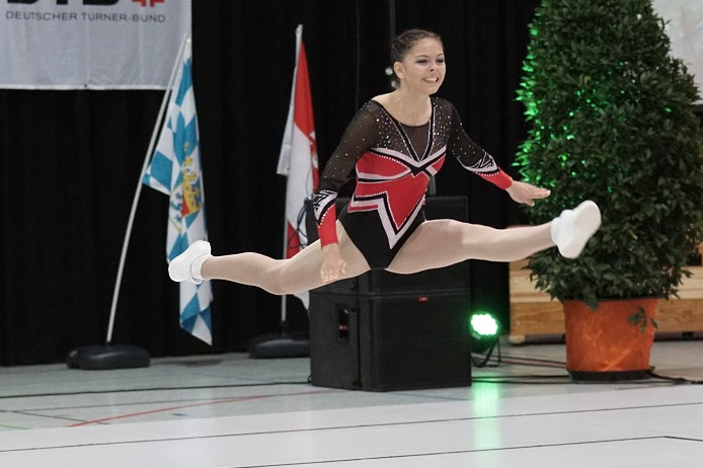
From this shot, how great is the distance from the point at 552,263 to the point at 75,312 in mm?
3800

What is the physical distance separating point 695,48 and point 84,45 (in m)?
3.89

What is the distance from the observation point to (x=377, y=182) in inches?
385

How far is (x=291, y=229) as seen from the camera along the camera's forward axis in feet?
56.3

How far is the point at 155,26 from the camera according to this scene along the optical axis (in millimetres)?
17607

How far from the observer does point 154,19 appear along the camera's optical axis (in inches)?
693

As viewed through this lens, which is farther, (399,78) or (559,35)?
(559,35)

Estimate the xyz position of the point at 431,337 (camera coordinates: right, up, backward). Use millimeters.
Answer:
(362, -472, -14456)

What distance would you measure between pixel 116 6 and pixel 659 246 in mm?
4137

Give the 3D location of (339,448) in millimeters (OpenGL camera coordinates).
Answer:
(-40, -731, -10852)

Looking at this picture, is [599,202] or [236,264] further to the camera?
[599,202]

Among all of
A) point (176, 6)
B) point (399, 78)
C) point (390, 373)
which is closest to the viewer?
point (399, 78)

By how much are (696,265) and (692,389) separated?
4.76 m

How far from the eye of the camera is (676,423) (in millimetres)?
11773

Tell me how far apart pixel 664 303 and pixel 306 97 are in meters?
2.65

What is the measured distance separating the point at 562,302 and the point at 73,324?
361 centimetres

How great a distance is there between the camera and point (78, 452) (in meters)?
10.9

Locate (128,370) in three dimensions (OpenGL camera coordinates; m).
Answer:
(-1.18, -0.72, -16.86)

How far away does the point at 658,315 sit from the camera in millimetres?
18587

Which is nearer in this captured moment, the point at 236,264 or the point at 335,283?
the point at 236,264

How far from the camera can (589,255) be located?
14518 millimetres

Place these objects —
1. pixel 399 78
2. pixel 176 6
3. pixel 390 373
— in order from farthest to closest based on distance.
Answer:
pixel 176 6, pixel 390 373, pixel 399 78

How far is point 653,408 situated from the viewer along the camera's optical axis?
1273 cm
